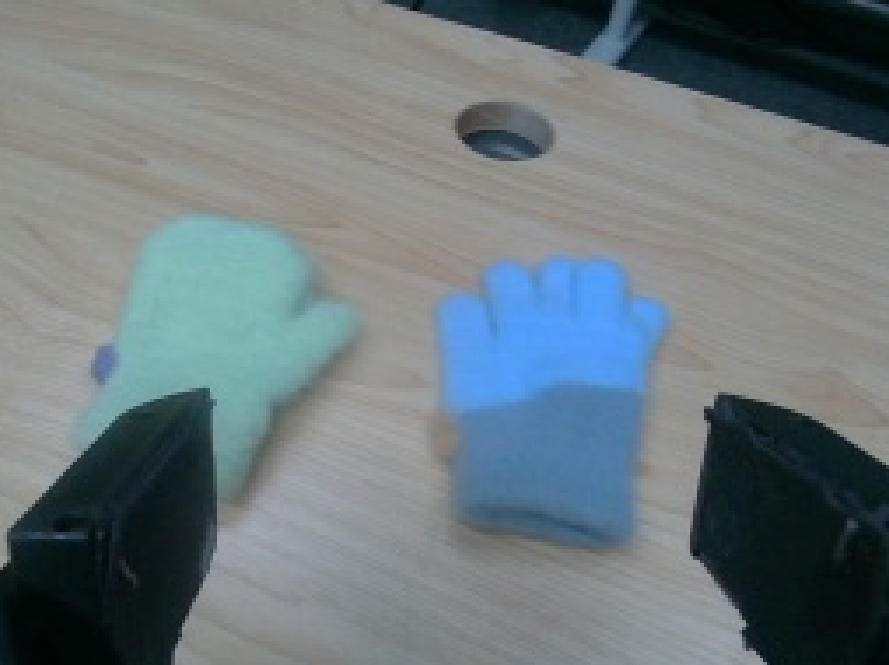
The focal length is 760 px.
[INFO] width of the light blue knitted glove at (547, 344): 69 mm
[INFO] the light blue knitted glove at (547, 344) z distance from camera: 281 mm
